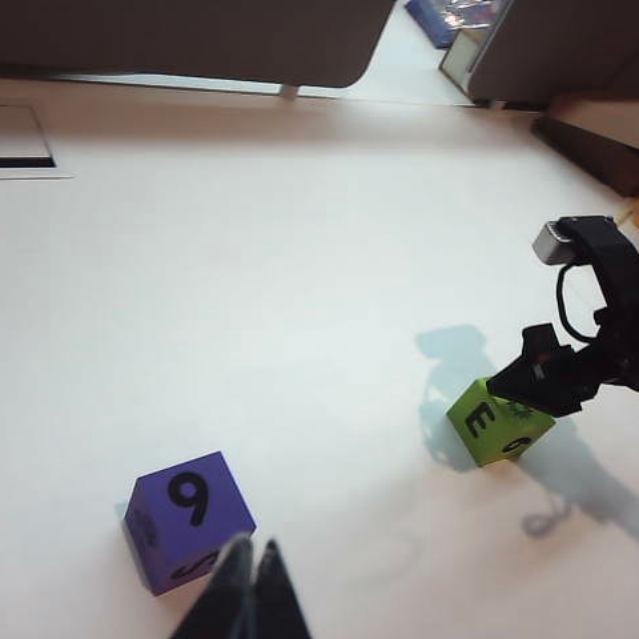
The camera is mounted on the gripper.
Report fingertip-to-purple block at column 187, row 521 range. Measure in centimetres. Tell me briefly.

roughly 24.5 centimetres

